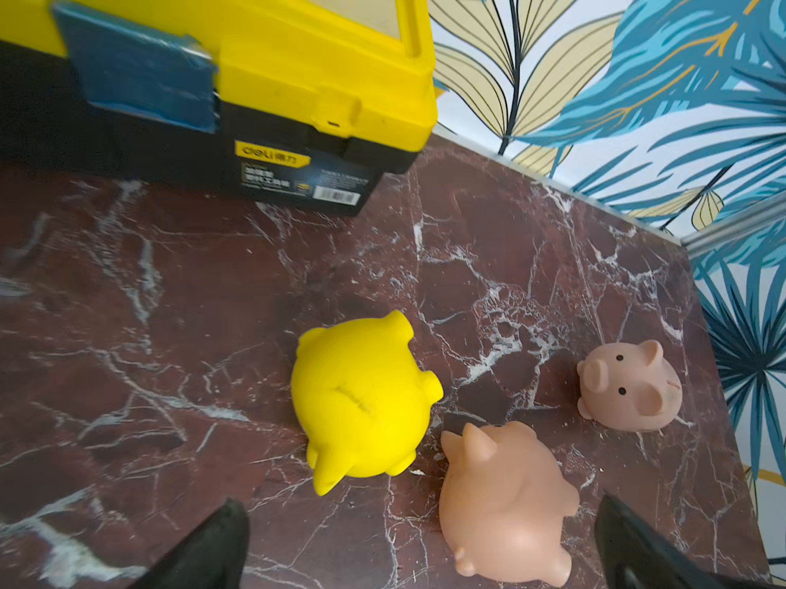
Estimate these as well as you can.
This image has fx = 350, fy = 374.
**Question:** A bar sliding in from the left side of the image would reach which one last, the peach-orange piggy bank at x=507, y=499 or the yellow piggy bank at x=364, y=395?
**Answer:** the peach-orange piggy bank

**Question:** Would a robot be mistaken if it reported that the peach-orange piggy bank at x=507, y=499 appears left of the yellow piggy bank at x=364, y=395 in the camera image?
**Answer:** yes

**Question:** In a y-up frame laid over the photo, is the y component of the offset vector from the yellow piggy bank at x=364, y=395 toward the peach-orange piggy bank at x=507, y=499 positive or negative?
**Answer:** negative

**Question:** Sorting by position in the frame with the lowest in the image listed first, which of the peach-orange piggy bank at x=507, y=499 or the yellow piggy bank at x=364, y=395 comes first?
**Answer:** the peach-orange piggy bank

